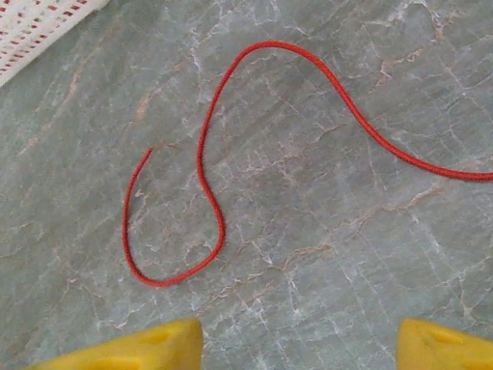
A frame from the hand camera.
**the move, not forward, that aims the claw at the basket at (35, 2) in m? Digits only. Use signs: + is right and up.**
[-0.219, 0.080]

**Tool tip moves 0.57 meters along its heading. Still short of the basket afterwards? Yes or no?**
No.

